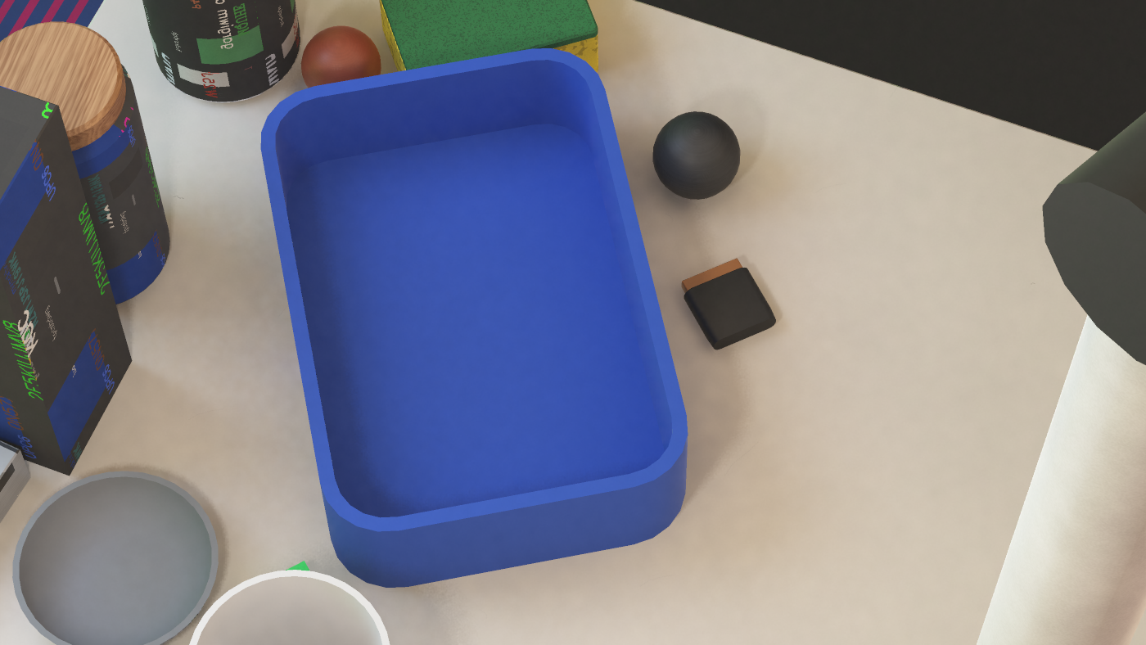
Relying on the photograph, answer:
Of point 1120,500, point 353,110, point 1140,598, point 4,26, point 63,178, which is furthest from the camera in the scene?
point 4,26

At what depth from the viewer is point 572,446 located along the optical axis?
1405 mm

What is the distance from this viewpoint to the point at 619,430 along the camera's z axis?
1.409 meters

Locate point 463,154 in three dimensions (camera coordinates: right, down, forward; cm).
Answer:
(-5.4, -8.3, 148.8)

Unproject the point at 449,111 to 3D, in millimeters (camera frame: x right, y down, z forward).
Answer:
(-60, -103, 1472)

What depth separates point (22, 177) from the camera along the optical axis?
123.6 cm

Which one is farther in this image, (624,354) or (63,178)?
(624,354)

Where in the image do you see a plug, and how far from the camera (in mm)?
[728,304], 1434 mm

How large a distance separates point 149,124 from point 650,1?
0.571 metres

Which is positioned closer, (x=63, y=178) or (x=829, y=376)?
(x=63, y=178)

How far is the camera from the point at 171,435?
1.414m

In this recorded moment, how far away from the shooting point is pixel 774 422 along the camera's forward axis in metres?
1.413

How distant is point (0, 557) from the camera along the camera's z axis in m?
1.383

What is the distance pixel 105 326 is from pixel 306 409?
10.4 cm

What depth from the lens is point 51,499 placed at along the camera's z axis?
1372mm

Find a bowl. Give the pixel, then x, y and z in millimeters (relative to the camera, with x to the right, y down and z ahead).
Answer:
[115,561], at (-210, 110, 1377)

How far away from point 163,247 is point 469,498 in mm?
198

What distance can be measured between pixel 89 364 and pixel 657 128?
312 millimetres

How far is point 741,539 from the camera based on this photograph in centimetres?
138.2
